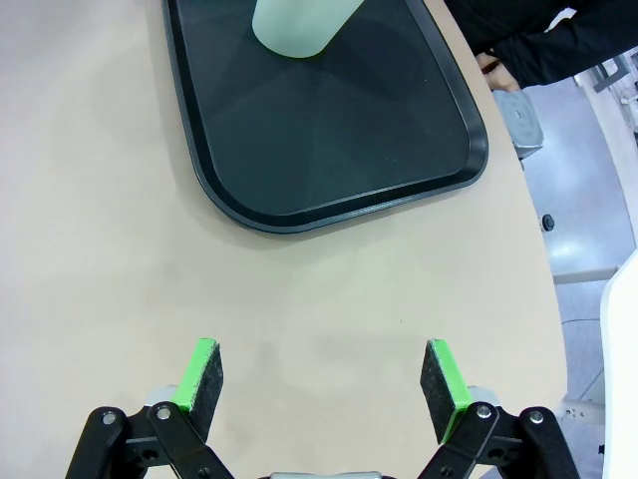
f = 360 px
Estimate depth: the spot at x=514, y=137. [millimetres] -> 946 mm
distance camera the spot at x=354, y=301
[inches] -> 10.0 in
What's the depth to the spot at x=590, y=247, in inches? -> 63.4 in
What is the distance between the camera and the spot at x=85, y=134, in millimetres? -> 204 mm
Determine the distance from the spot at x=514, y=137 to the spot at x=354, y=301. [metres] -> 0.968 m
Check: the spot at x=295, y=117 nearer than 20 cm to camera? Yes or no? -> no
